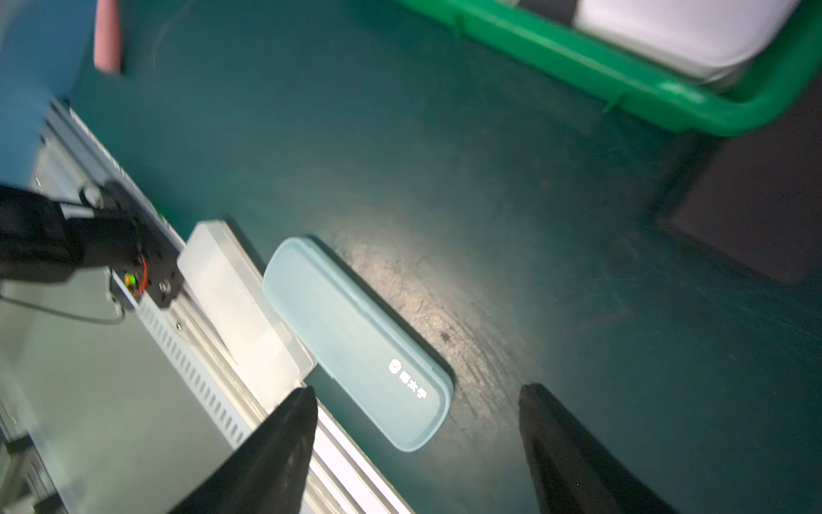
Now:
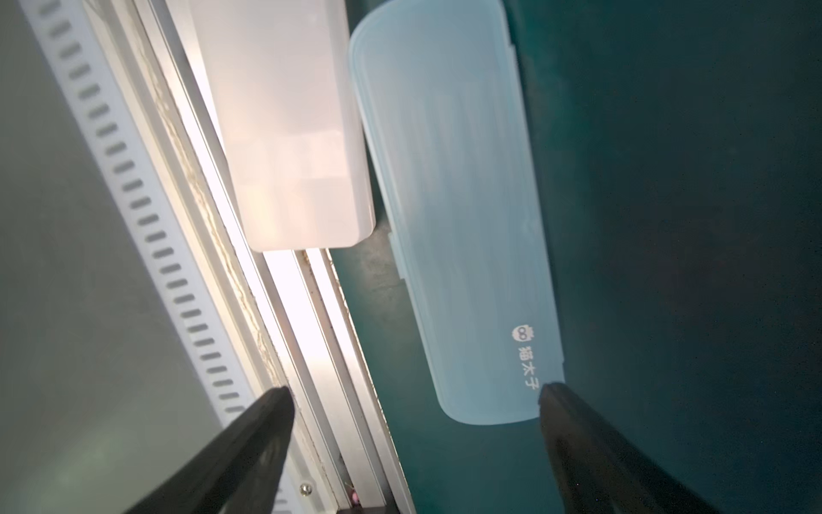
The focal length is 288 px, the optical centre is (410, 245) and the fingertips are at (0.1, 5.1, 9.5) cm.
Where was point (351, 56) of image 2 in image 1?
[264, 289]
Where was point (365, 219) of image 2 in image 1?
[301, 361]
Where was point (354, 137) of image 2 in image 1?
[280, 327]
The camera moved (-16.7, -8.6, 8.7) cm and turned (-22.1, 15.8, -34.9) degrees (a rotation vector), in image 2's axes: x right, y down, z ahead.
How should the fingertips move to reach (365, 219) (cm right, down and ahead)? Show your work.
Same point in image 1: (301, 361)
Lens distortion: small
With the camera's turn undone = (301, 361) rotated by (22.1, -15.8, 34.9) degrees = (184, 140)
Shift in x = 184 - 365 = -181 px
Pixels from centre = 184 - 410 = -226 px
Depth = (focal length * move right - pixels from centre * move ahead) / shift = (288 * (-16.7) - (-226) * 8.7) / (-181) = (-4809.6 - (-1966.2)) / (-181) = -2843.4 / (-181) = 15.7 cm
Right of the camera = (x - centre x) * depth / focal length = (365 - 410) * 15.7 / 288 = -2.5 cm
Down from the camera = (y - centre y) * depth / focal length = (219 - 245) * 15.7 / 288 = -1.4 cm
Offset = (right, down, depth) - fingertips = (-2.5, -1.4, 15.7) - (0.1, 5.1, 9.5) = (-2.6, -6.5, 6.2) cm
Between the fingers? no
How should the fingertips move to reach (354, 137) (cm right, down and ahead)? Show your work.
Same point in image 1: (280, 327)
Lens distortion: small
With the camera's turn undone = (280, 327) rotated by (22.1, -15.8, 34.9) degrees = (173, 88)
Shift in x = 173 - 354 = -181 px
Pixels from centre = 173 - 410 = -237 px
Depth = (focal length * move right - pixels from centre * move ahead) / shift = (288 * (-16.7) - (-237) * 8.7) / (-181) = (-4809.6 - (-2061.9)) / (-181) = -2747.7 / (-181) = 15.2 cm
Right of the camera ~ -3.0 cm
Down from the camera ~ -5.3 cm
Offset = (right, down, depth) - fingertips = (-3.0, -5.3, 15.2) - (0.1, 5.1, 9.5) = (-3.1, -10.4, 5.7) cm
Between the fingers? no
